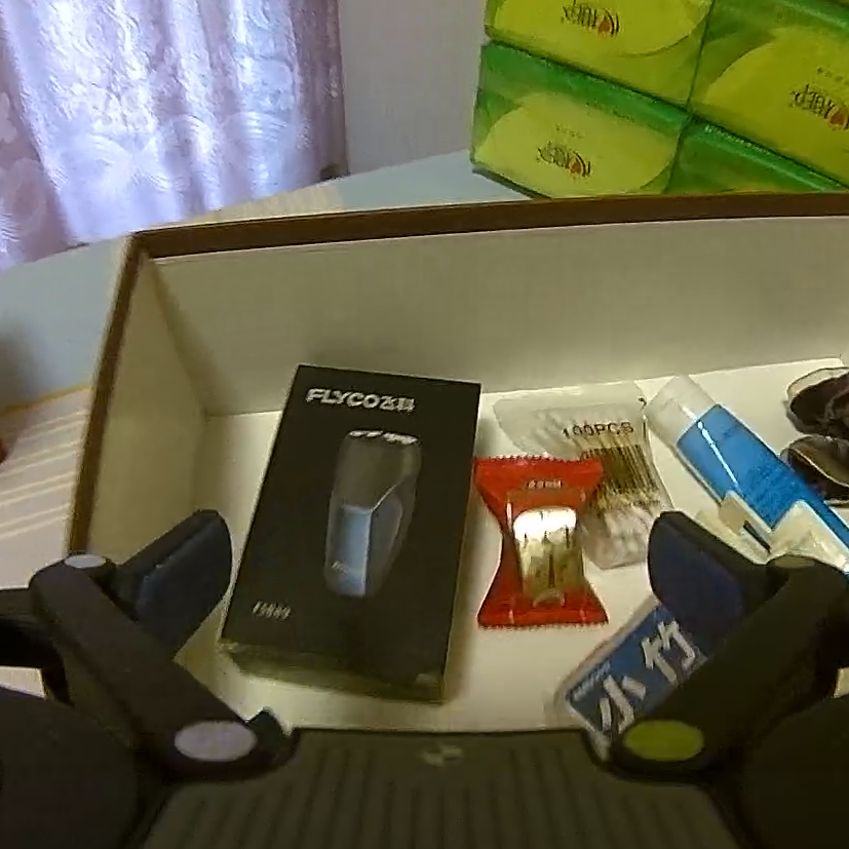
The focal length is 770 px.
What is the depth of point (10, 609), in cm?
8.4
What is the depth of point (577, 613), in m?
0.276
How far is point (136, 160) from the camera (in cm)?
118.5
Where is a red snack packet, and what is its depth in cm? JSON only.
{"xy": [535, 497], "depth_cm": 28.2}
